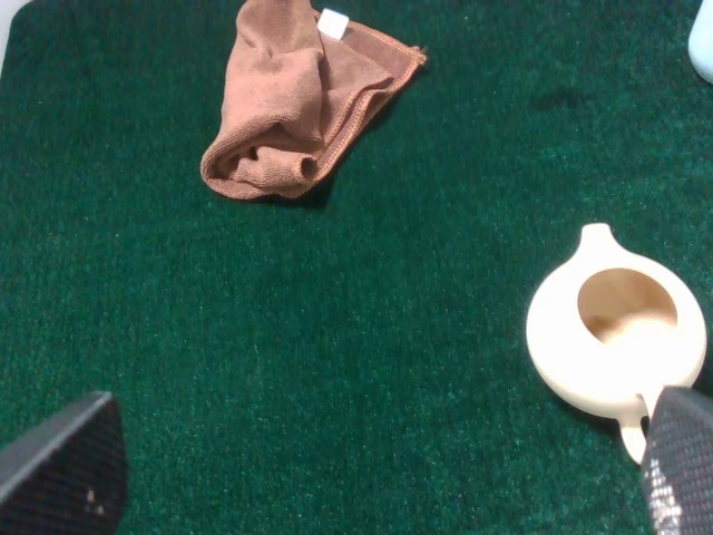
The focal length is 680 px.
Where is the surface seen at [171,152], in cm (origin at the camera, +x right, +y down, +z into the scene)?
(-13.2, -7.9, 48.6)

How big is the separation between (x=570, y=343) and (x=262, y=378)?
17.0cm

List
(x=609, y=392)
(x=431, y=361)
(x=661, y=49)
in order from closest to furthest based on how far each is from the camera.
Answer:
(x=609, y=392) → (x=431, y=361) → (x=661, y=49)

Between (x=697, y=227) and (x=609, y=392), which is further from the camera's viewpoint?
(x=697, y=227)

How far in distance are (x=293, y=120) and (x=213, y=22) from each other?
176 millimetres

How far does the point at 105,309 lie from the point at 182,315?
4.9cm

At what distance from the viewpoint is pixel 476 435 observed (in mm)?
362

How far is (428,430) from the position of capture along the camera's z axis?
0.365 metres

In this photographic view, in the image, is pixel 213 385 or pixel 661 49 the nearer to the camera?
pixel 213 385

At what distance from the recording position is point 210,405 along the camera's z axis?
0.383 metres

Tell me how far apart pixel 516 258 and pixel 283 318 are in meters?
0.148

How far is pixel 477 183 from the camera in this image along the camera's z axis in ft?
1.484

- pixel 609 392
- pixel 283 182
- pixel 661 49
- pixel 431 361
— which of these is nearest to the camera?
pixel 609 392

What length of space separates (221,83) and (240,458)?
29.1 cm

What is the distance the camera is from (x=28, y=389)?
1.298ft

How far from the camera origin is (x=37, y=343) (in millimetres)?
411

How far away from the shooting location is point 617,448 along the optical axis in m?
0.354

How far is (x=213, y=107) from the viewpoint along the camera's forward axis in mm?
507

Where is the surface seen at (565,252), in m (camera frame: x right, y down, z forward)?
(0.129, -0.007, 0.419)

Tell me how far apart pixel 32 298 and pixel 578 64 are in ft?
1.344

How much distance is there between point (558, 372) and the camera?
1.109 ft

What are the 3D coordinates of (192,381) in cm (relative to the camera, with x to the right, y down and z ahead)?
(-9.4, 6.8, 39.1)

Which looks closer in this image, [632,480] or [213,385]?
[632,480]
